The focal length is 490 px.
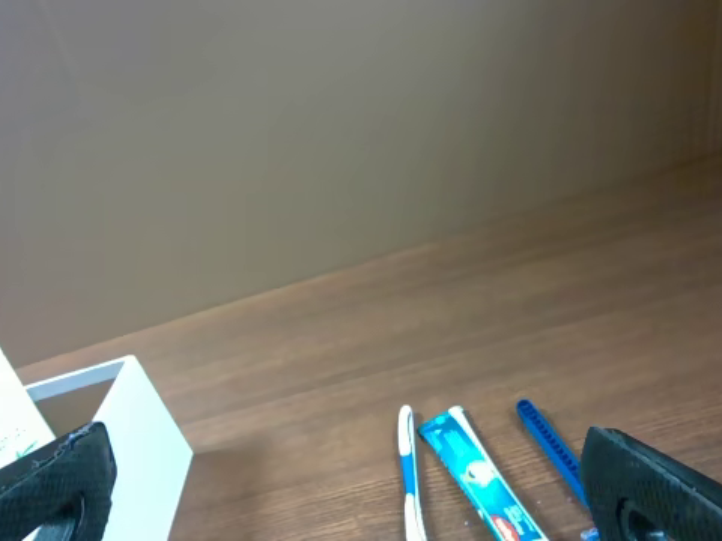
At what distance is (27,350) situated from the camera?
2.103ft

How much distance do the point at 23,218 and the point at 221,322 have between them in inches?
10.28

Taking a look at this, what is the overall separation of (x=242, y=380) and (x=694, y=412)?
358 millimetres

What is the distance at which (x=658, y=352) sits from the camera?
344mm

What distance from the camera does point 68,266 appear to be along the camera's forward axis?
0.598 m

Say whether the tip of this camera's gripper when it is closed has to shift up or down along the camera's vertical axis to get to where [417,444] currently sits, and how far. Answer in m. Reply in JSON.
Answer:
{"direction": "down", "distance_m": 0.084}

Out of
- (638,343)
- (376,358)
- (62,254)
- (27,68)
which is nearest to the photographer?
(638,343)

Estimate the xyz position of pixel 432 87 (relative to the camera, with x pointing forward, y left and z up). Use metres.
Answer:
(0.552, -0.081, 0.207)

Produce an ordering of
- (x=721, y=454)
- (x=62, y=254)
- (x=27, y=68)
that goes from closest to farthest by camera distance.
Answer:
(x=721, y=454)
(x=27, y=68)
(x=62, y=254)

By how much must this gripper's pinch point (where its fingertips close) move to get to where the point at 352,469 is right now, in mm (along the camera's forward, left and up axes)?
(235, 5, -101)

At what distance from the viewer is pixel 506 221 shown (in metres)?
0.615

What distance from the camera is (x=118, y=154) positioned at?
548mm

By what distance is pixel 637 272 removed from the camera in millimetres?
437

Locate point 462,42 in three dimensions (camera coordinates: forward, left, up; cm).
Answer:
(53.5, -11.2, 25.1)

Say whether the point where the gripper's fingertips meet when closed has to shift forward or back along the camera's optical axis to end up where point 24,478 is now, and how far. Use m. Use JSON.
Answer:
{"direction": "back", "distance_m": 0.027}

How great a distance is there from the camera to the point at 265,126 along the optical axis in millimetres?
552

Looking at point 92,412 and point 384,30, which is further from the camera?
point 384,30

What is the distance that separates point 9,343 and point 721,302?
0.787 m

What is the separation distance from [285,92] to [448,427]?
0.396m

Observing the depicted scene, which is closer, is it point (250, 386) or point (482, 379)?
point (482, 379)

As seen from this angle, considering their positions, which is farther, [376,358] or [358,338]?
[358,338]

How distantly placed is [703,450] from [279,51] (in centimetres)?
50.3

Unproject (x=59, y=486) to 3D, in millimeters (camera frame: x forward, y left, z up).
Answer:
(75, 47, -34)

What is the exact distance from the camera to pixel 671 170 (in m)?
0.608

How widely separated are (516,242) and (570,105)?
180mm

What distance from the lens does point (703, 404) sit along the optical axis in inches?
11.67

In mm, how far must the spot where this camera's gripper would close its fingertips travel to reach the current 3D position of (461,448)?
231
